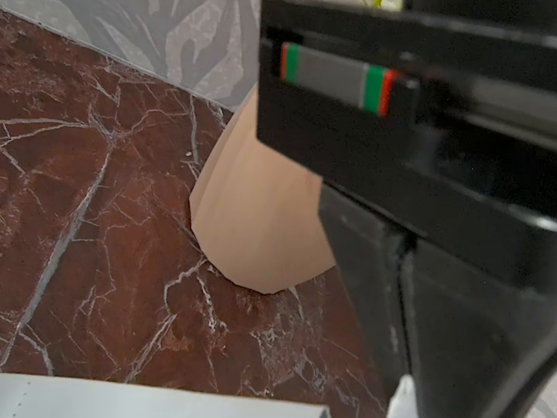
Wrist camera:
The spot at (234, 86) — depth?
a) 153.0cm
b) 71.3cm
b
Which is further into the scene, the spot at (36, 124) or the spot at (331, 155)?
a) the spot at (36, 124)
b) the spot at (331, 155)
a
Distance of the spot at (56, 314) from the lens?
a) 38.4cm
b) 21.0cm
c) 11.5cm
d) 6.3cm
a
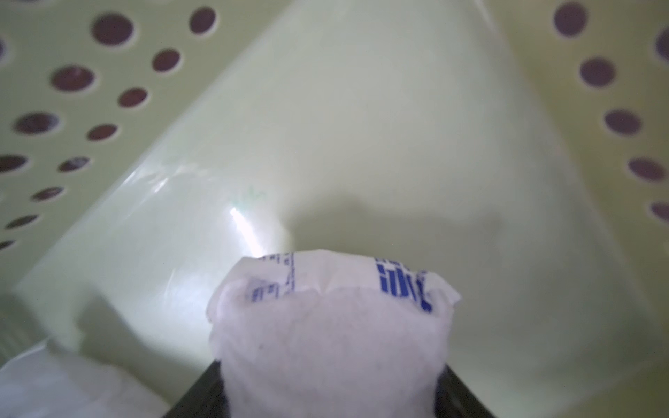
The spot at (568, 177) — depth?
a) 8.7cm
b) 16.5cm
a
Distance of the spot at (251, 104) from the lens?
a) 39.2cm
b) 4.1cm
c) 8.7cm
d) 18.5cm
c
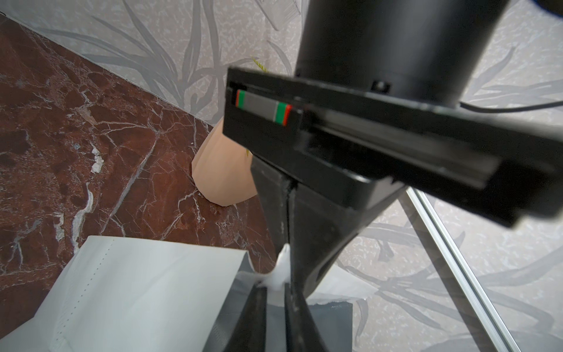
The spot at (188, 32) — depth?
a) 46.6cm
b) 81.2cm
c) 26.7cm
d) 141.7cm
a
Distance of the spot at (123, 135) from the lens?
a) 38.5cm
b) 14.8cm
c) 23.9cm
d) 9.2cm
a
